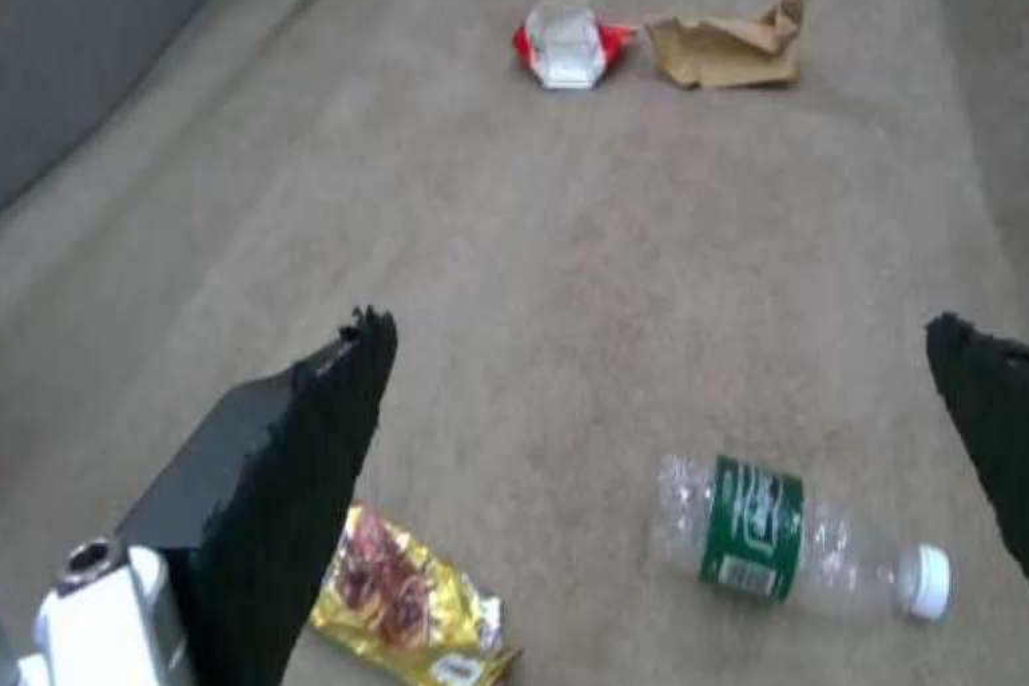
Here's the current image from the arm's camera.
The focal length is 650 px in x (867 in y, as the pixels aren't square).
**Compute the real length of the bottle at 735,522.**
17.8cm

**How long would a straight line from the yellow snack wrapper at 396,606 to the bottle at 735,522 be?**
23.0cm

